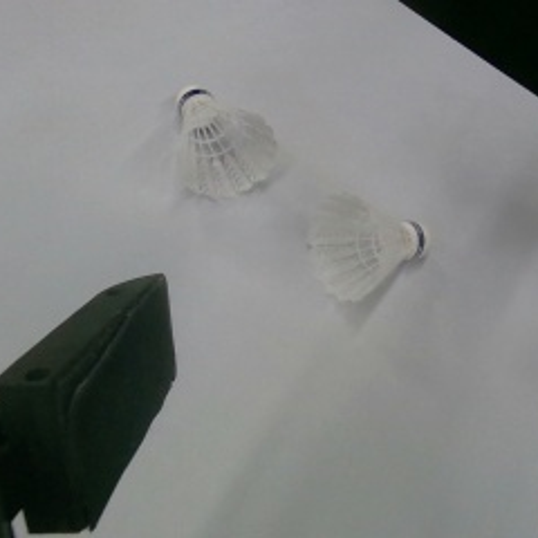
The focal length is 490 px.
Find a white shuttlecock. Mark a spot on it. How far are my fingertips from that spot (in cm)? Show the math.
Where the fingertips would meet: pixel (367, 301), depth ≈ 11.4 cm
White shuttlecock: pixel (362, 240), depth ≈ 32.6 cm
Ahead = object depth − fingertip depth = 32.6 − 11.4 = 21.2 cm
Right of the fingertips ≈ 1.5 cm
Down from the fingertips ≈ -2.6 cm
Distance = √(ahead² + right² + down²) = √(21.2² + 1.5² + (-2.6)²) = 21.4 cm
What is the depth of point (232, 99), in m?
0.358
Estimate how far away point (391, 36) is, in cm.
45.3
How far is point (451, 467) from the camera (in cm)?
27.5
